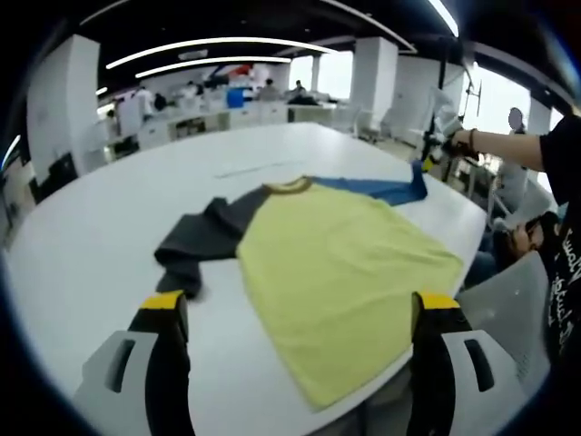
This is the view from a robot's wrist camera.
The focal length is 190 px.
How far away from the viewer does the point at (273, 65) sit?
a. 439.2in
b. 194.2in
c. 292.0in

b

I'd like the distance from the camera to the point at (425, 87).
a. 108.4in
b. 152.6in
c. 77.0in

a

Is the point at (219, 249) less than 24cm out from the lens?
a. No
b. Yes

a

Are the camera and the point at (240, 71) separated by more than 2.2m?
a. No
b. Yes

b

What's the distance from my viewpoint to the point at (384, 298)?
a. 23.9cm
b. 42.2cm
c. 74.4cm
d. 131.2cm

a

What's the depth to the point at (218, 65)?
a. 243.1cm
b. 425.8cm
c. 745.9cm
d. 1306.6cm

b

